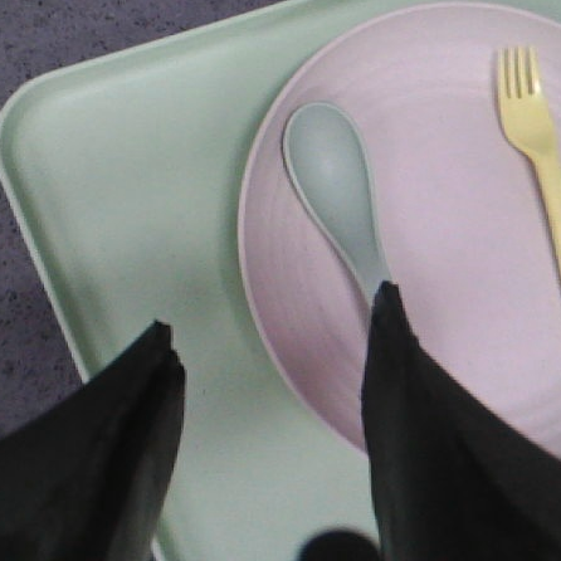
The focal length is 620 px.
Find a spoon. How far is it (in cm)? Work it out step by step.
Pixel: (325, 149)
Endpoints: (314, 102), (347, 267)
Apparent span = √((347 - 314)² + (267 - 102)²) = 168 px
Actual span ≈ 7.2 cm
Depth = focal length · actual span / apparent span = 620 · 7.2 / 168 = 26.6 cm
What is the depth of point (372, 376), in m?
0.121
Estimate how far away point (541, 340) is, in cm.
28.6
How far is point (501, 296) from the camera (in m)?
0.287
